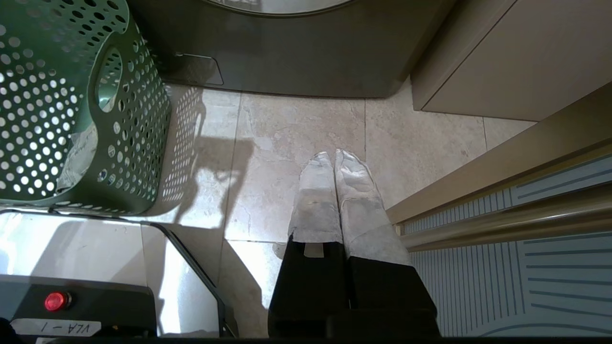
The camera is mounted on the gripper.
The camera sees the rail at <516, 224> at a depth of 203 mm.
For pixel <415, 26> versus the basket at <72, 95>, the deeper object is the basket at <72, 95>.
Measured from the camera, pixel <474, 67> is 642 mm away.
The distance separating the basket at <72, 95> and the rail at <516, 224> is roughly 893 mm.
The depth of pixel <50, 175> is 665 mm.
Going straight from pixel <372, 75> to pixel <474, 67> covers 216 mm.
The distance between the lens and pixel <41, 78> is 642 mm.
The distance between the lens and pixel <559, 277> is 263 mm.
